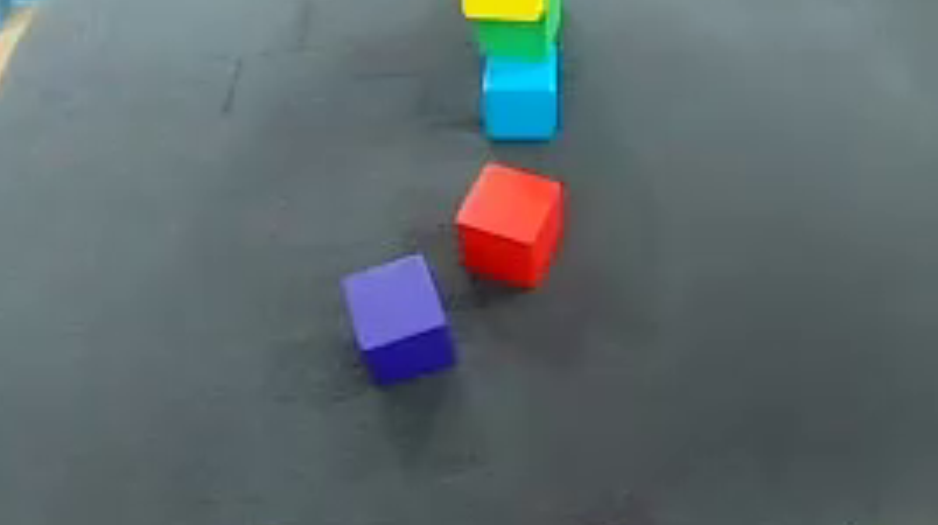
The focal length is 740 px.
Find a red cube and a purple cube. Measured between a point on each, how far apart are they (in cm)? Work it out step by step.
Red cube: pixel (509, 215), depth ≈ 26.4 cm
Purple cube: pixel (393, 299), depth ≈ 24.5 cm
Difference across the image ≈ 4.8 cm
Depth difference = 26.4 - 24.5 = 1.9 cm
Total distance = sqrt(difference across the image^2 + depth difference^2) = sqrt(4.8^2 + 1.9^2) = 5.2 cm
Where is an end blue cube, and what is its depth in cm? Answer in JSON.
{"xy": [516, 89], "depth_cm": 29.7}
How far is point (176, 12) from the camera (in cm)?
37.8
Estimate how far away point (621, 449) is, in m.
0.249
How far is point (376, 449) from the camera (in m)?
0.247
